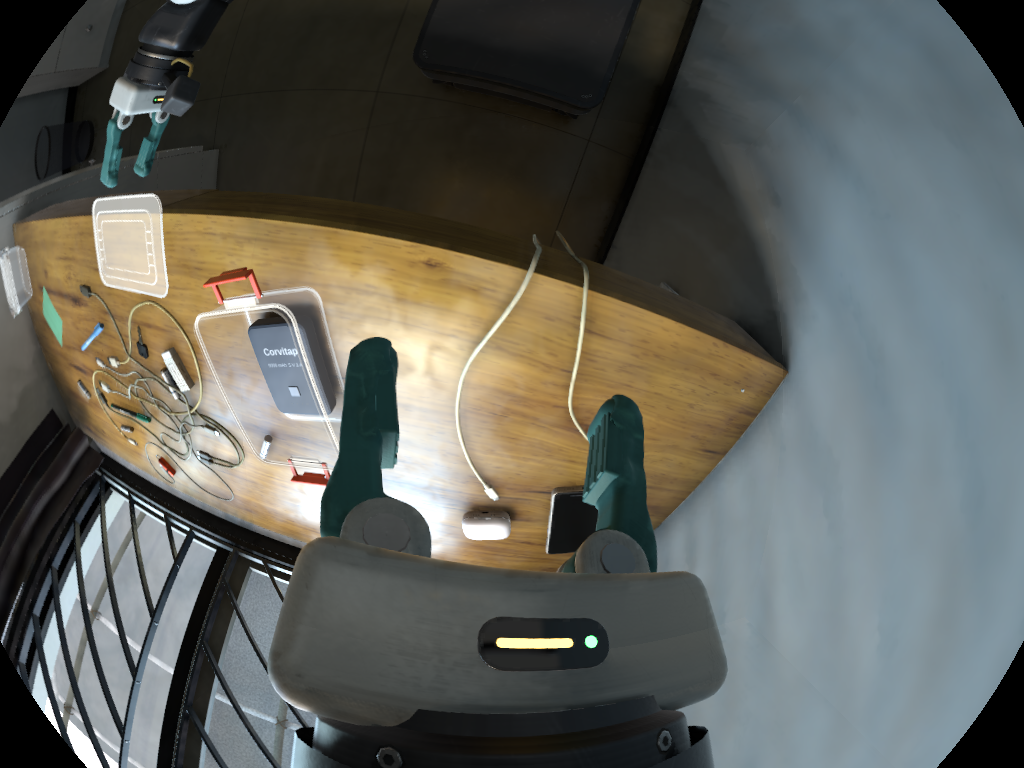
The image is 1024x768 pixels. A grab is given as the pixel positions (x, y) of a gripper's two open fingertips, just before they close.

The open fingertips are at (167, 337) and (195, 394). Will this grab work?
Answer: Yes

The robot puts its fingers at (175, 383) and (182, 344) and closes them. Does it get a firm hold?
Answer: No

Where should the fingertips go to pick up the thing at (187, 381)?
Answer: [[163, 342], [194, 393]]

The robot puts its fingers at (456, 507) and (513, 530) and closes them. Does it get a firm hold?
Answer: Yes

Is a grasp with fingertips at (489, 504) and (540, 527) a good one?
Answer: No

